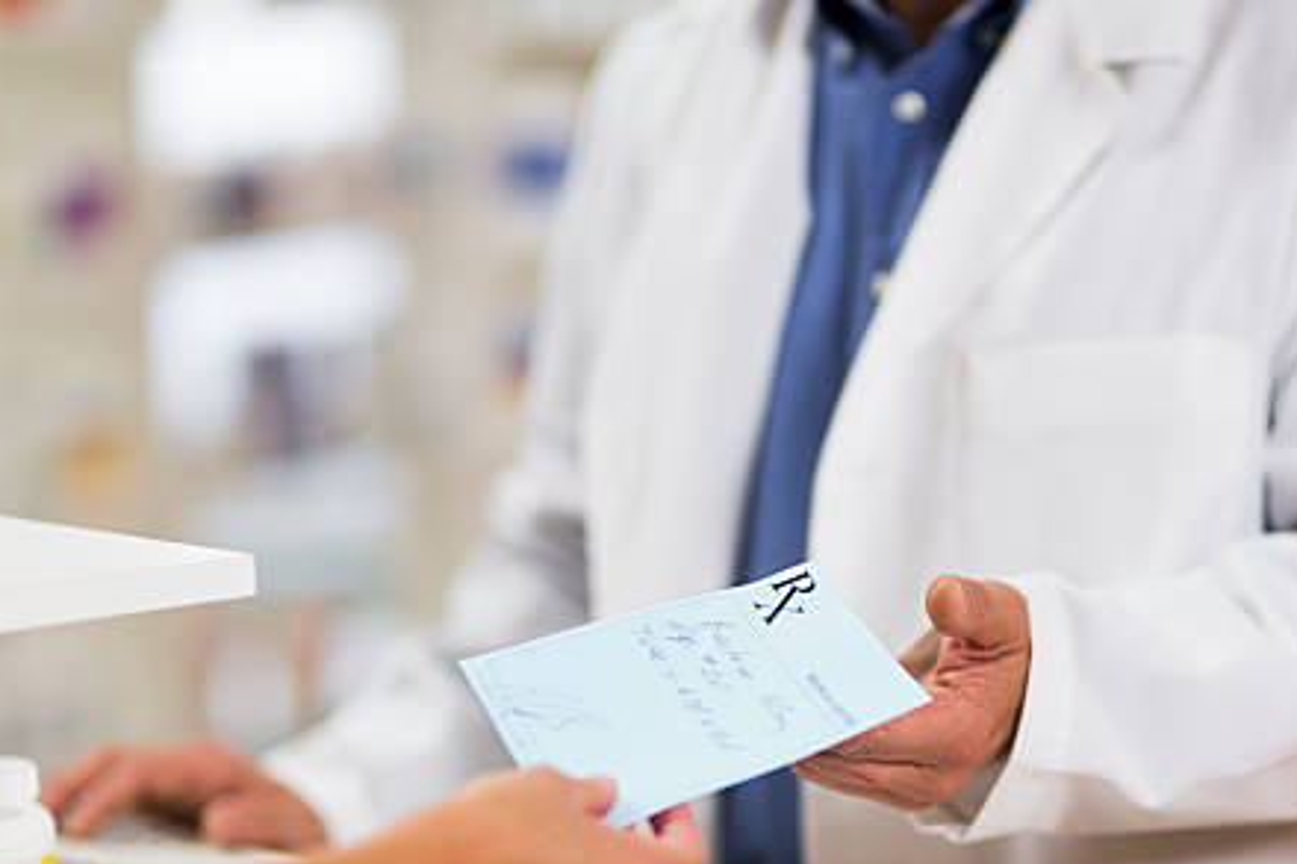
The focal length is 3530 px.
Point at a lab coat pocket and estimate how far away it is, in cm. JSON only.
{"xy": [1109, 455], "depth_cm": 141.1}
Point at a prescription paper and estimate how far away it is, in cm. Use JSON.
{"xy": [697, 688], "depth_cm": 108.6}
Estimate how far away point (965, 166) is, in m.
1.44
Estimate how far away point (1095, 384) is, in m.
1.41
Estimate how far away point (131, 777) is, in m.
1.38
